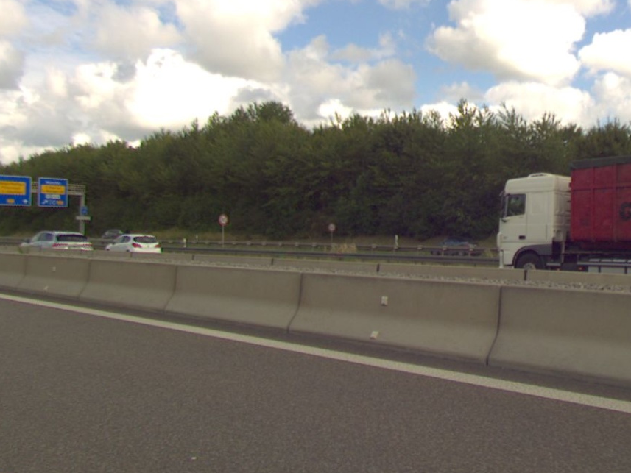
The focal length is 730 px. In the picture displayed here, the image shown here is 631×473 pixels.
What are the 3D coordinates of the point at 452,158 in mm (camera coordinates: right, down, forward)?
(12320, -6866, 65149)

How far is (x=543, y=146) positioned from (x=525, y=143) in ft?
5.14

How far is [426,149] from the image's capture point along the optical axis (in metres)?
67.2

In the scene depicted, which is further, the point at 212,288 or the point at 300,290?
the point at 212,288

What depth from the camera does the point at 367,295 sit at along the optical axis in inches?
363

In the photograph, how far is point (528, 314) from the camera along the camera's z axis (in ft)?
23.6

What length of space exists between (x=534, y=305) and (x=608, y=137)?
1972 inches

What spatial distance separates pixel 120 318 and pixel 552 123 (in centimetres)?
5173

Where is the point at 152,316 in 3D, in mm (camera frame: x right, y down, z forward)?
(-2645, 1296, 13180)

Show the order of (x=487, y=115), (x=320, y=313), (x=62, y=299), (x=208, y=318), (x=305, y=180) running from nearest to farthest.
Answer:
(x=320, y=313) → (x=208, y=318) → (x=62, y=299) → (x=487, y=115) → (x=305, y=180)

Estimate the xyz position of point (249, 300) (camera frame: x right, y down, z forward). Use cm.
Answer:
(-92, 91, 1125)

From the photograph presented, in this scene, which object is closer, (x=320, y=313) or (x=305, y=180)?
(x=320, y=313)

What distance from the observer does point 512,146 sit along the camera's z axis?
58.1 metres

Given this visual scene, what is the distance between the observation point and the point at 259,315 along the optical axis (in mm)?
10875

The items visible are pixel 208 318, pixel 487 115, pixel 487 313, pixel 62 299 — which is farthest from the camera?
pixel 487 115

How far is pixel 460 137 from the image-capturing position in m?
61.8

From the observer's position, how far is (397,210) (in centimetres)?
6849

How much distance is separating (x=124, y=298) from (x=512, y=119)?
4988 cm

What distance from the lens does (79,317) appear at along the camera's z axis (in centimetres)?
1330

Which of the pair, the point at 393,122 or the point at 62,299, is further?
the point at 393,122

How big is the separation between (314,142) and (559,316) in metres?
74.4

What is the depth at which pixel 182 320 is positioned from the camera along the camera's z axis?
12381mm

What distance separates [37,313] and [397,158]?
6076 centimetres
